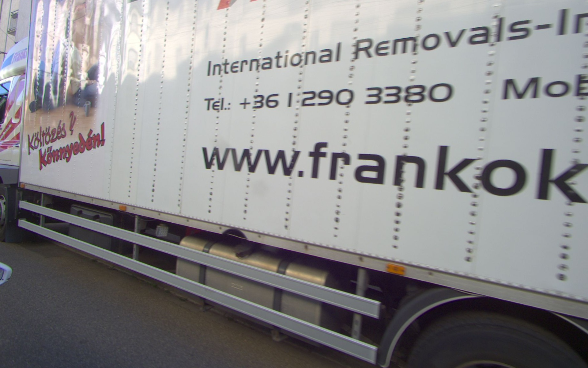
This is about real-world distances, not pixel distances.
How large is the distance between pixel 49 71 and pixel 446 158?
508cm

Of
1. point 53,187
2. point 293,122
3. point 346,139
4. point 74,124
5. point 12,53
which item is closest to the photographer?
point 346,139

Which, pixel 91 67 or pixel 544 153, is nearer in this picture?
pixel 544 153

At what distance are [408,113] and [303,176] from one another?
825mm

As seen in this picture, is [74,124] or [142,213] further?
[74,124]

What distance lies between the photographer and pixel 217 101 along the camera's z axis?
8.65 ft

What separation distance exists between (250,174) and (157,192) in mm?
1162

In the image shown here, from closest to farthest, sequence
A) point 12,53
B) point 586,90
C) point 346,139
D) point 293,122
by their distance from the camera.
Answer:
1. point 586,90
2. point 346,139
3. point 293,122
4. point 12,53

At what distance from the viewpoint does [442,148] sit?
1.79 metres

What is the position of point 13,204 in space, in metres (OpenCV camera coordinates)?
(-4.58, 0.19, 4.92)

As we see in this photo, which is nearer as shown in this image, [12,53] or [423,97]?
[423,97]

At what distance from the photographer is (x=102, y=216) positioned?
358cm

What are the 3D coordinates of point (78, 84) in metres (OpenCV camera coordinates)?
(-2.71, -1.29, 3.79)

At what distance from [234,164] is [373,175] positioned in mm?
1154

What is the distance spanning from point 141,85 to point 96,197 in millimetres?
1410

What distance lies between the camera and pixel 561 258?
59.0 inches

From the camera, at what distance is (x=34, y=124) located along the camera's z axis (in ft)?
14.4

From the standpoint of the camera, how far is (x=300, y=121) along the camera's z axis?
223 centimetres

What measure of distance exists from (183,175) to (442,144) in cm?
218

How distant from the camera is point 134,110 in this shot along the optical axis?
3.21 metres

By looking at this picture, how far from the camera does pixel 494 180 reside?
1.64 meters

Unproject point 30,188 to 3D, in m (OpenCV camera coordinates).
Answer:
(-3.85, -0.06, 4.40)

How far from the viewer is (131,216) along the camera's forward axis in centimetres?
354
